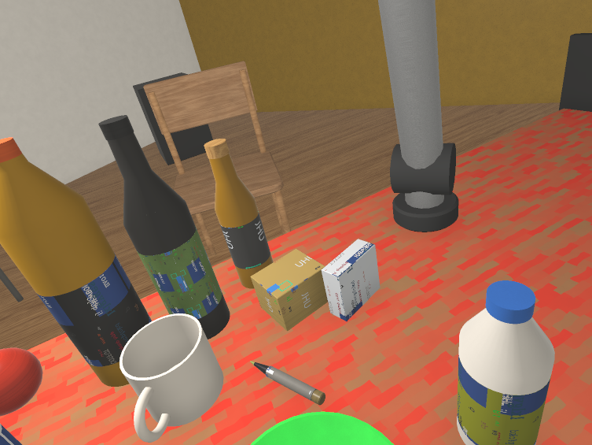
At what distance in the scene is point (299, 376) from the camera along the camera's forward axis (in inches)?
17.12

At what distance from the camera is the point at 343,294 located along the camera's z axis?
468mm

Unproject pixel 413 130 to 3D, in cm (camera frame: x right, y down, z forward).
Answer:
(16.8, -13.2, 53.3)

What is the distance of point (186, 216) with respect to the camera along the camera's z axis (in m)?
0.451

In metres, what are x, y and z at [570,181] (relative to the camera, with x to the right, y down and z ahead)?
(0.492, -0.073, 0.664)

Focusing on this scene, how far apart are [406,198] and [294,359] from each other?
342 millimetres

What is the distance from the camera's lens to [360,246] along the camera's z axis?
1.623 feet

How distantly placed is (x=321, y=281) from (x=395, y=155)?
0.806ft

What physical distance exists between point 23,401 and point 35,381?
24 mm

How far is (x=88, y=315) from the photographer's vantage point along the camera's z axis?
0.418 meters

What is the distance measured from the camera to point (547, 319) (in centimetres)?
43.1

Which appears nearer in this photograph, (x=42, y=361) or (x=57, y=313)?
(x=57, y=313)

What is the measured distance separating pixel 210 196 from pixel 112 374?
986mm

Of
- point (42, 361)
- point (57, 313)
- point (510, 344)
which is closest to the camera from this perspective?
point (510, 344)

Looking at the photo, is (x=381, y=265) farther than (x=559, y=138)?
No

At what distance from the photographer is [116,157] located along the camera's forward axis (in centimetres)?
40.4

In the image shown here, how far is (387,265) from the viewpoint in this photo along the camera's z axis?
57.0cm
